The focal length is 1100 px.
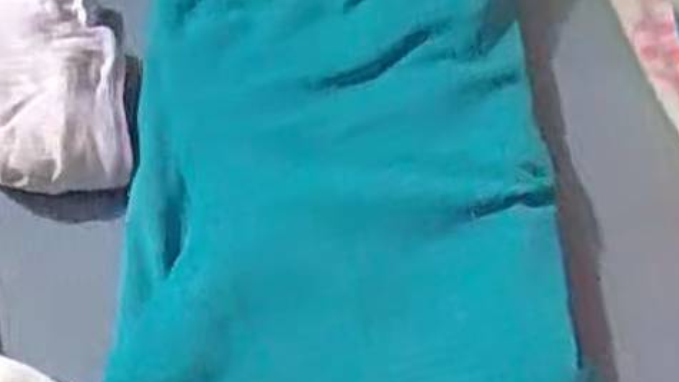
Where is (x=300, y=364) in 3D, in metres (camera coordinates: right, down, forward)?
(-0.018, 0.079, 0.511)

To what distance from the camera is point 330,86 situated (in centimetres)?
58.2

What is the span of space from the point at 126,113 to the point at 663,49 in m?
0.32

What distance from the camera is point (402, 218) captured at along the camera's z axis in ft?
1.81

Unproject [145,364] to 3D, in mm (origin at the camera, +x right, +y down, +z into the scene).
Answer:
(-89, 80, 503)

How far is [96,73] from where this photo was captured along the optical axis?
1.817ft

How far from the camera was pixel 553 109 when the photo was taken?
0.67 metres

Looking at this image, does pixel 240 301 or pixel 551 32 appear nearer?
pixel 240 301

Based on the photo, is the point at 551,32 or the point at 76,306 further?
the point at 551,32

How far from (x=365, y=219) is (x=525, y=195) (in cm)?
7.9

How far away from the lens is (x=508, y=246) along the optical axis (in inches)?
21.47

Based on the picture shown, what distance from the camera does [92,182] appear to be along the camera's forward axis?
539mm

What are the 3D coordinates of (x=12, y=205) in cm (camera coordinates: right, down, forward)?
(-16.5, 0.8, 54.0)

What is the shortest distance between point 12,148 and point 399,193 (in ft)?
0.63

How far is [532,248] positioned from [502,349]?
5.4 cm

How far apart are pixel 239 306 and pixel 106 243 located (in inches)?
3.09

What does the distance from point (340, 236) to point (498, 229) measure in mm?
76

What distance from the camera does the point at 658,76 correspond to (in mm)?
662

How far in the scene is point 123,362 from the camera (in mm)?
505

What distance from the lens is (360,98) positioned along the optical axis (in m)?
0.58

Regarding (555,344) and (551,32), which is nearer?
(555,344)
